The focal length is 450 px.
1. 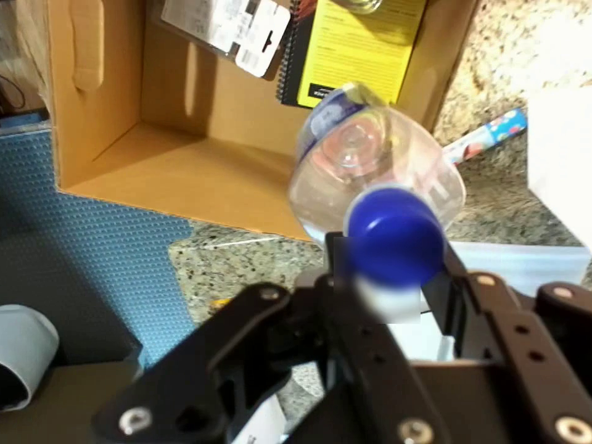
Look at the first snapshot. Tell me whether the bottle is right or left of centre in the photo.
right
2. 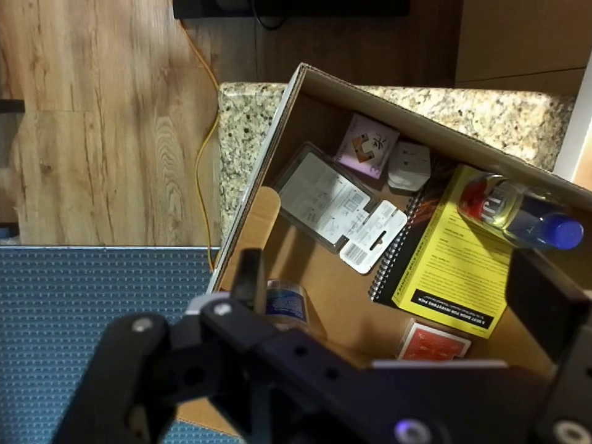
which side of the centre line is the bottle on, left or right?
right
